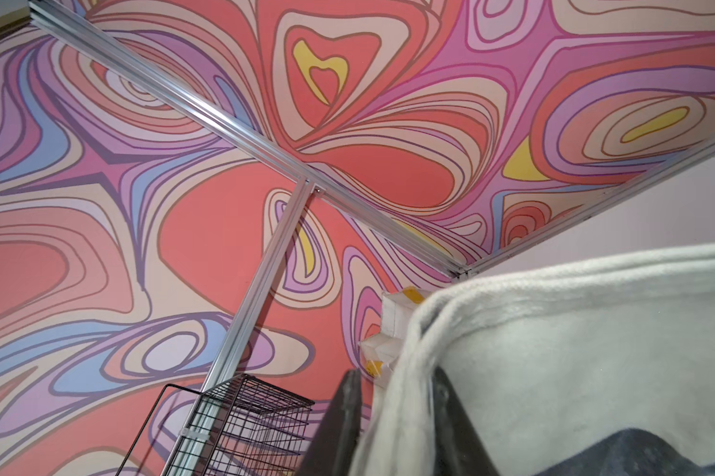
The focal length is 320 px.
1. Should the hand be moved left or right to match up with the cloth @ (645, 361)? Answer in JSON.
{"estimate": "right"}
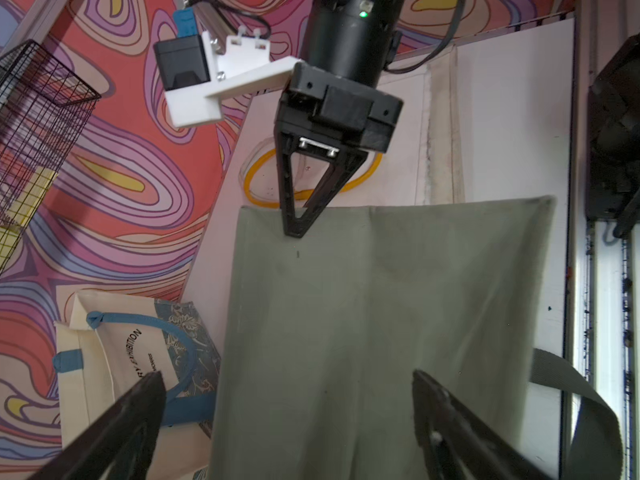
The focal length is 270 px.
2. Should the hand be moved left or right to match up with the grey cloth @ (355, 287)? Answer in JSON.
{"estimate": "right"}
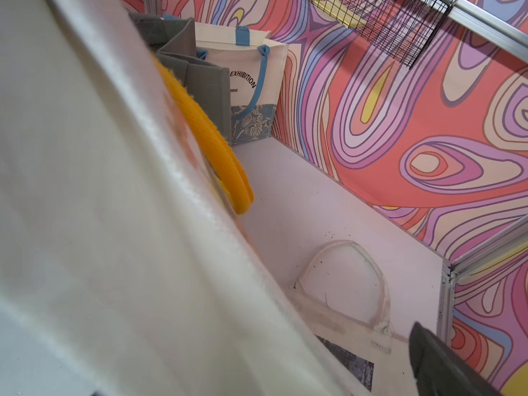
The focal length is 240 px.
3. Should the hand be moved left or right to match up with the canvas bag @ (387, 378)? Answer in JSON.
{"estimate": "right"}
